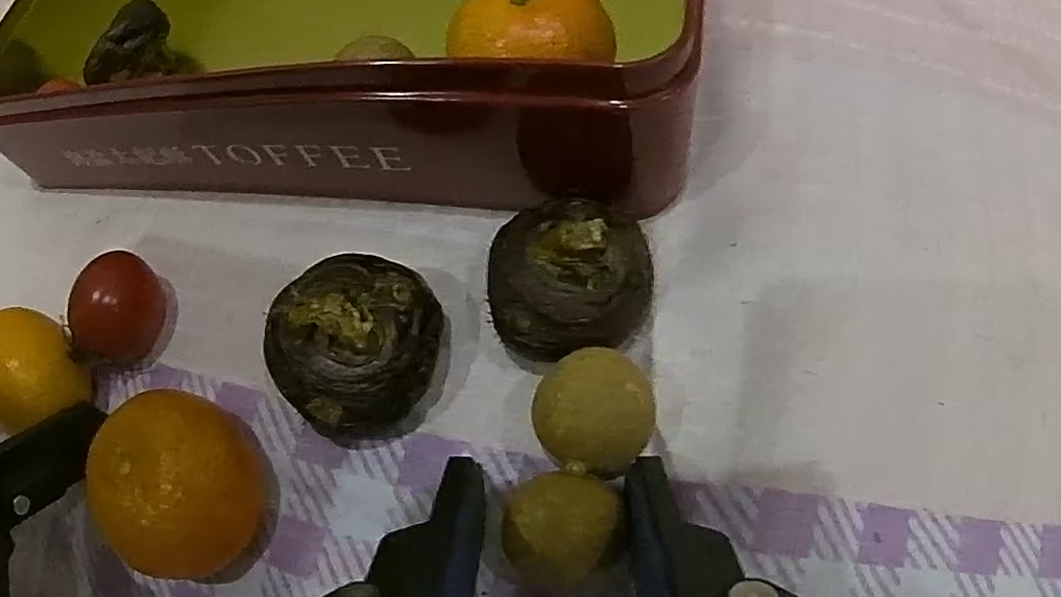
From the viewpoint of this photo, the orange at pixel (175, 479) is 109 mm away.
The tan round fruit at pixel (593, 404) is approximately 22 mm in width.
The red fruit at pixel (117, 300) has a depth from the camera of 134 mm.
